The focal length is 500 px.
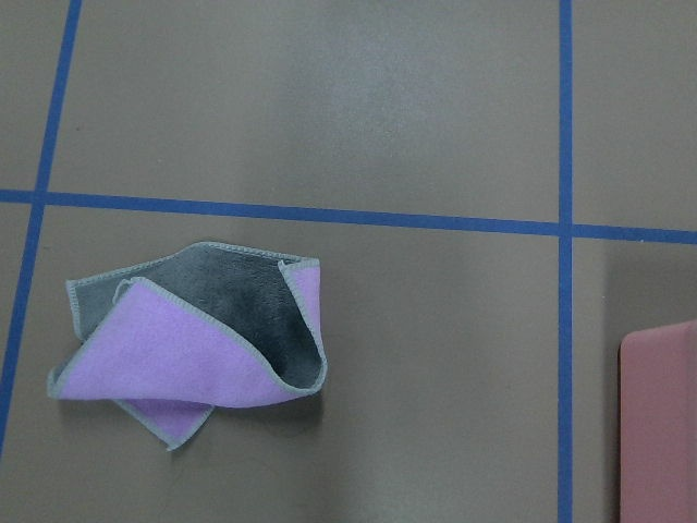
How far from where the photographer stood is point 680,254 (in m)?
0.376

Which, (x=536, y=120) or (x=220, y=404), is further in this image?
(x=536, y=120)

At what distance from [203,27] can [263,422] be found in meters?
0.314

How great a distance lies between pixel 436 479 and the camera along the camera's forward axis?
1.155ft

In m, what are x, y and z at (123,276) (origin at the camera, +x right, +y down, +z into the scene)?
(-0.168, 0.012, 0.373)

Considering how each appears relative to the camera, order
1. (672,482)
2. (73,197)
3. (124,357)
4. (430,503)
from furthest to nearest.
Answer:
(73,197) > (430,503) > (124,357) > (672,482)

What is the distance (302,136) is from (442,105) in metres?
0.113

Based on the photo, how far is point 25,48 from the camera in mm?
407

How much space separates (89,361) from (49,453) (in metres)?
0.093

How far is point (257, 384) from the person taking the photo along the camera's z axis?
1.055 feet

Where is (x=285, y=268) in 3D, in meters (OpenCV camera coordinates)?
(-0.042, 0.006, 0.328)

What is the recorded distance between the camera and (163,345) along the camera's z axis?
1.073 ft

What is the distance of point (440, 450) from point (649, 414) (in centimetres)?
13.6

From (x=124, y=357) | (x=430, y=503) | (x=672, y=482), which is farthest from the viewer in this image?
(x=430, y=503)

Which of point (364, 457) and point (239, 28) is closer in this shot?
point (364, 457)

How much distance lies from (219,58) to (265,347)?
23.3cm

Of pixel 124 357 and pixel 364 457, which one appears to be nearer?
pixel 124 357

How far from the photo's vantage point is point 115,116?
1.303 feet

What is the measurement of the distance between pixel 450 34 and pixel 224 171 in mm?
212

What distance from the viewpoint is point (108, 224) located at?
38.3 cm

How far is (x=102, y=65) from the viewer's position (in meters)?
0.404

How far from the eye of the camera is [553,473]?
0.352m

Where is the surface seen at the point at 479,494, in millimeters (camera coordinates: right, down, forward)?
(90, 163, 350)
